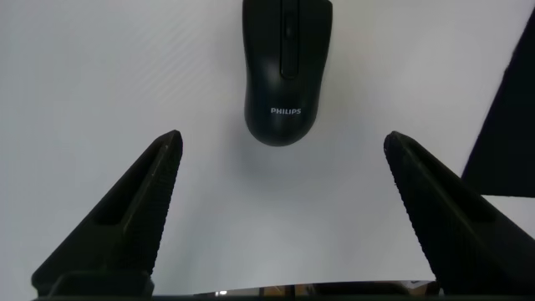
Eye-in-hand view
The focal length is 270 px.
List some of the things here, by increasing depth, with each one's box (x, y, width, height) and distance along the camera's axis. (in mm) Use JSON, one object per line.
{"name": "black computer mouse", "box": [242, 0, 91, 146], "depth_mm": 167}
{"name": "black mouse pad", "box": [462, 13, 73, 184], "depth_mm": 247}

